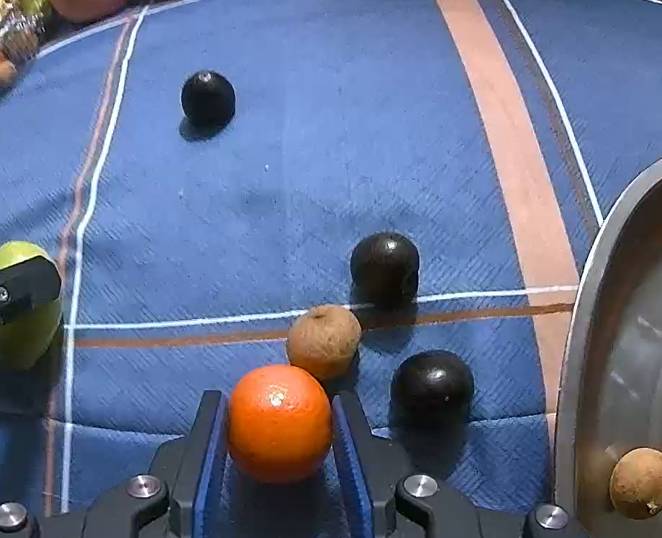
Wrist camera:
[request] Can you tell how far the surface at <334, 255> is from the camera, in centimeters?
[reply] 17.0 cm
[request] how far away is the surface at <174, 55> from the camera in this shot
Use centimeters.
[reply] 22.7 cm
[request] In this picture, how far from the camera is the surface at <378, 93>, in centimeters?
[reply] 19.8 cm
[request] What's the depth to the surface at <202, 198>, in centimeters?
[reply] 18.6 cm
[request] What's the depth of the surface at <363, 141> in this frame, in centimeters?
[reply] 18.8 cm
